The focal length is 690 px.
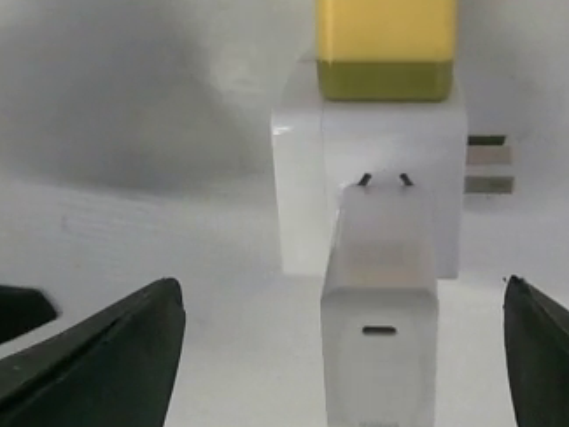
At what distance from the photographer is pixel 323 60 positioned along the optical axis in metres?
0.203

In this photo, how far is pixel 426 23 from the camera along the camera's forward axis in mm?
191

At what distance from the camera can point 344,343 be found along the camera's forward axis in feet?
0.558

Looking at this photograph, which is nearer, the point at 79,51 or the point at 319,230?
the point at 319,230

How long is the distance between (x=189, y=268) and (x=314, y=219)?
0.105m

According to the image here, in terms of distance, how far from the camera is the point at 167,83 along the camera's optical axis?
0.266m

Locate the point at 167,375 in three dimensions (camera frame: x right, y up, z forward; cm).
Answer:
(-2.4, -3.4, 14.6)

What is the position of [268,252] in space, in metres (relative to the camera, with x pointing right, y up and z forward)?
(-0.006, -0.017, 0.296)

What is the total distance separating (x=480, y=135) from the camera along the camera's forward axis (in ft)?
0.842

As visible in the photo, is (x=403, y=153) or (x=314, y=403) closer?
(x=403, y=153)

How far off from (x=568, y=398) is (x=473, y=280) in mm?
195

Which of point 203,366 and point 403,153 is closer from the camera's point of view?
point 403,153

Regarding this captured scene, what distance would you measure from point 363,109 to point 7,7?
14.3 centimetres

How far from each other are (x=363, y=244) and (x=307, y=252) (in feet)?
0.139

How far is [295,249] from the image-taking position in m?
0.223

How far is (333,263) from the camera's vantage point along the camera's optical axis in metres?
0.177

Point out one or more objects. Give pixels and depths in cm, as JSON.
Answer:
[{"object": "white socket cube", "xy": [370, 189], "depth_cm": 20.6}, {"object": "yellow plug", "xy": [387, 23], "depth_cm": 19.3}]

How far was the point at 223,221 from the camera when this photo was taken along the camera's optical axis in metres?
0.292
